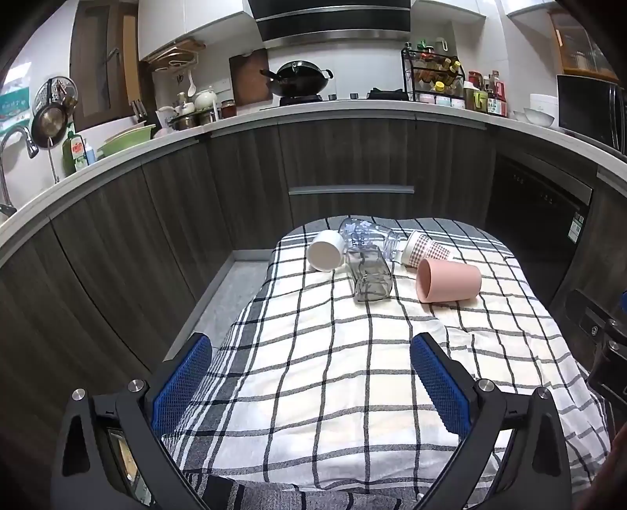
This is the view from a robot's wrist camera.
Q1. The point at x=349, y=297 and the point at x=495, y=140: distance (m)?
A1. 1.044 m

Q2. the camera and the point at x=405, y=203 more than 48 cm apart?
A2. Yes

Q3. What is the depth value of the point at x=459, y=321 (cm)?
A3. 32.9 cm

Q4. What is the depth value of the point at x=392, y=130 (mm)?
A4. 854 mm

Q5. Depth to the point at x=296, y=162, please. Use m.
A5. 1.013 m

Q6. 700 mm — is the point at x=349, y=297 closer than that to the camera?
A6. Yes

